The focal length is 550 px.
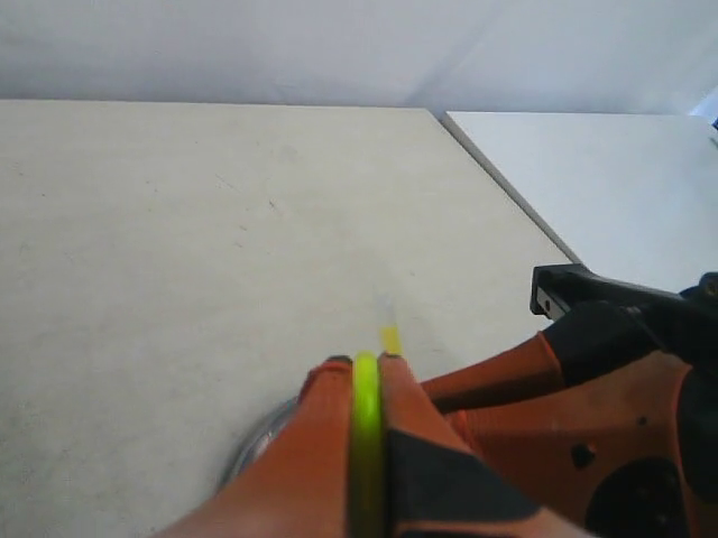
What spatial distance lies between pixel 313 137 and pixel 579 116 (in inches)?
36.17

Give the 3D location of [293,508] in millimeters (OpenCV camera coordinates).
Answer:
(-7, 30, 64)

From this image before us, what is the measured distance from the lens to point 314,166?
0.729 meters

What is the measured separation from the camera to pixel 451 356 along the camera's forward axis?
1.959 ft

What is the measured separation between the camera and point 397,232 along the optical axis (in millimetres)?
712

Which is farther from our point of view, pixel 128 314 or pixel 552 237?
pixel 552 237

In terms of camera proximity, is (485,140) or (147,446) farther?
(485,140)

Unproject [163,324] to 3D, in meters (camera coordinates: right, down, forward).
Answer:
(-0.162, 0.067, 0.462)

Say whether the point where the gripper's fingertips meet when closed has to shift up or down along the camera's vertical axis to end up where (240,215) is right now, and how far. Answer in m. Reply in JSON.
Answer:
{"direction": "up", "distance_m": 0.063}

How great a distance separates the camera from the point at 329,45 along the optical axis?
0.797m

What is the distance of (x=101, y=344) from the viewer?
42.6cm

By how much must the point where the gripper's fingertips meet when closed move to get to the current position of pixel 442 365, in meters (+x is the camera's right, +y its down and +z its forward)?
(0.088, 0.096, 0.462)

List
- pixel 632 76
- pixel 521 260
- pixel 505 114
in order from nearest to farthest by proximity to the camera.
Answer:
pixel 521 260 → pixel 505 114 → pixel 632 76

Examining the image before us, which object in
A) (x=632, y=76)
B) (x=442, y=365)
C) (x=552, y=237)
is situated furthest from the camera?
(x=632, y=76)

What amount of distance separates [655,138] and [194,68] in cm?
137.9

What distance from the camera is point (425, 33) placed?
0.884m

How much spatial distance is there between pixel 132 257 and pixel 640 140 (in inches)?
56.06

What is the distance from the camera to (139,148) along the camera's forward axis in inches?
23.49

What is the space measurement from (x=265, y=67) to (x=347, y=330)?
1.344 ft

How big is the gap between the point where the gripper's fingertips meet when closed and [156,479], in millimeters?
320

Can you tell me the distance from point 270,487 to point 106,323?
417 mm

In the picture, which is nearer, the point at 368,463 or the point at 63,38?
the point at 368,463

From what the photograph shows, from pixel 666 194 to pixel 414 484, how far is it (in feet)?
4.672

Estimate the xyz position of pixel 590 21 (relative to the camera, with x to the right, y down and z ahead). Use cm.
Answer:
(46.3, -44.3, 110.9)

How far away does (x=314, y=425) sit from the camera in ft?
0.280

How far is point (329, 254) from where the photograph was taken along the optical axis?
24.37 inches

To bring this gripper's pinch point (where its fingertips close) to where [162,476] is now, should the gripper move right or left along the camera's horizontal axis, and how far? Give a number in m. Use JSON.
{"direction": "left", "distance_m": 0.135}
